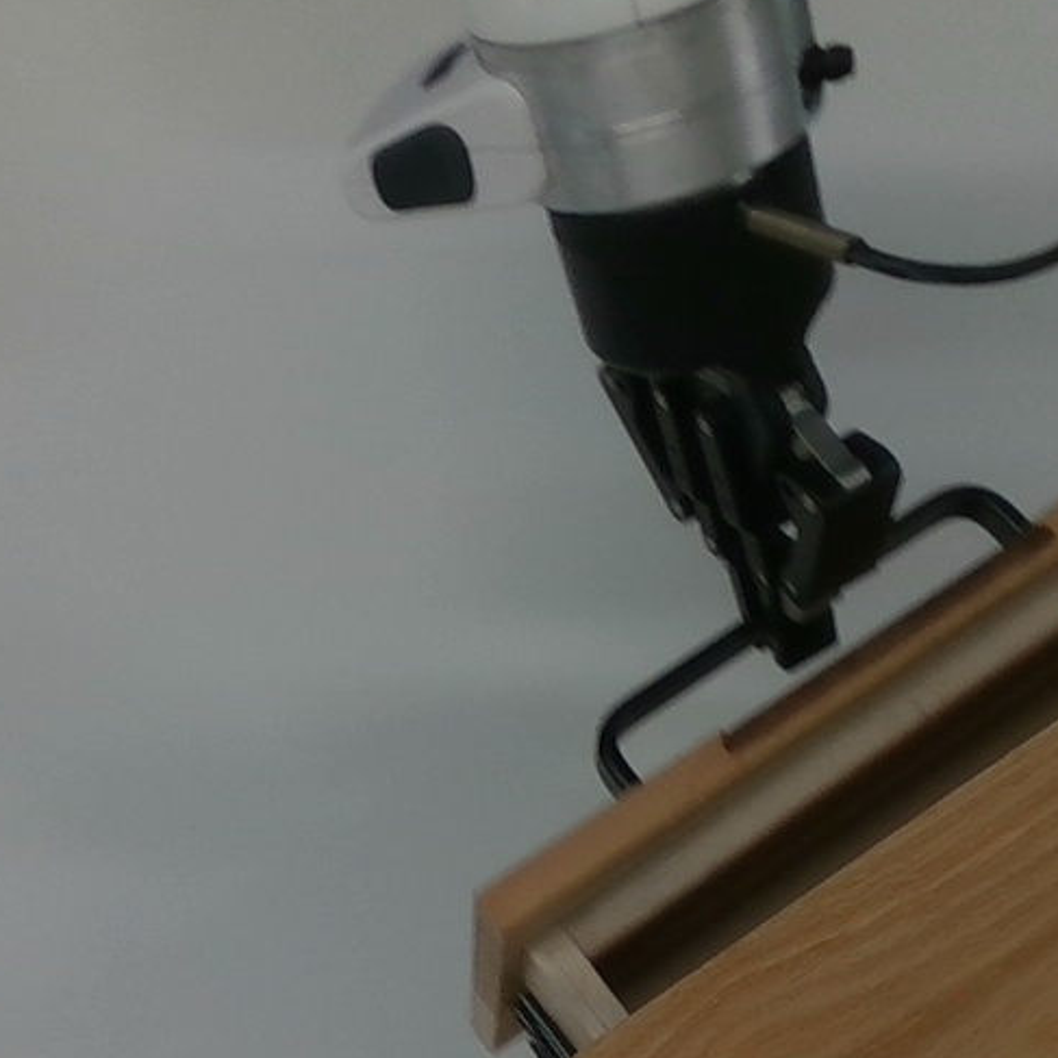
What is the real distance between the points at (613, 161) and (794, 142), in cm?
6.7
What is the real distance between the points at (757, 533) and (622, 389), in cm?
7.7
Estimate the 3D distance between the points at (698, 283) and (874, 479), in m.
0.074
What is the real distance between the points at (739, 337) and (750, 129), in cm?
5.9
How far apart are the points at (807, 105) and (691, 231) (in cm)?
4.4
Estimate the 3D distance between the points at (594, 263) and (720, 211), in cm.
3.8
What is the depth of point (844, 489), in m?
0.536
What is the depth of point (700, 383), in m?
0.571
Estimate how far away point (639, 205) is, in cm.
51.8
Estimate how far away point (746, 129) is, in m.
0.494
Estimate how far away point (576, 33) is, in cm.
47.8
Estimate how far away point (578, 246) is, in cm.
53.3
